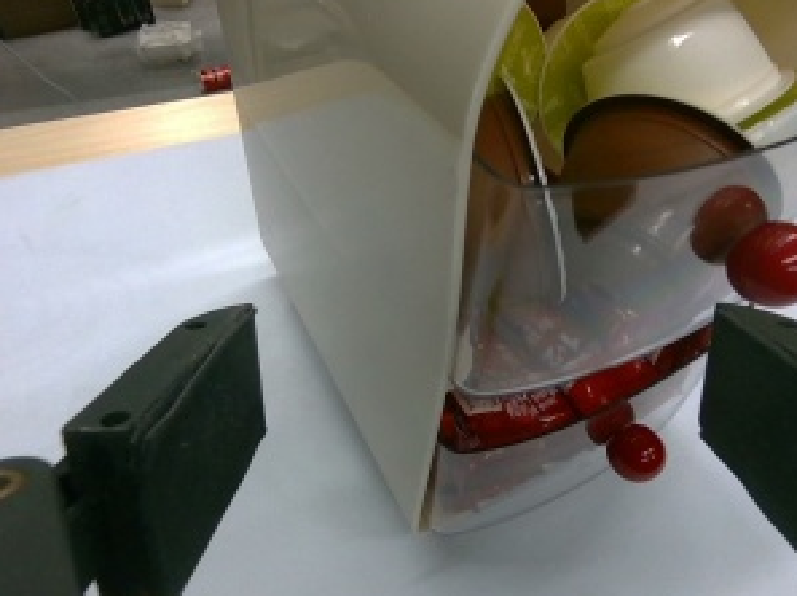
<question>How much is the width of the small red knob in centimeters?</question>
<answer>I'd estimate 1.6 centimeters.</answer>
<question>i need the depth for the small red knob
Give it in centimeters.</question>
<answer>Its depth is about 17.2 centimeters.</answer>
